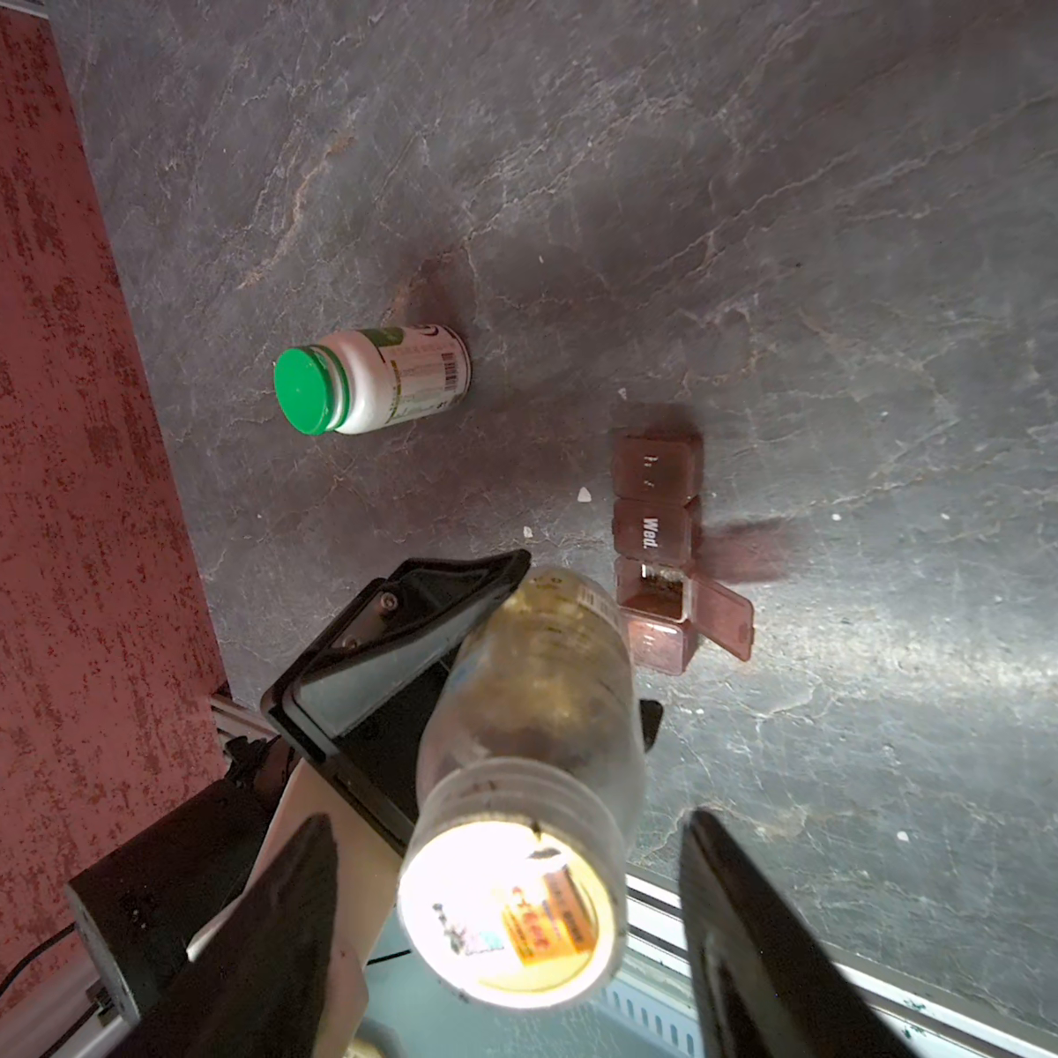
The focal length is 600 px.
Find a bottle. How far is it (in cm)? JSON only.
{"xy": [377, 376], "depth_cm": 30.3}
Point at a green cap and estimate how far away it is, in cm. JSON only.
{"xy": [307, 391], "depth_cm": 29.0}
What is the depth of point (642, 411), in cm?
30.4
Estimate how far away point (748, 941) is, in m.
0.069
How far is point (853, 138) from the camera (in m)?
0.225
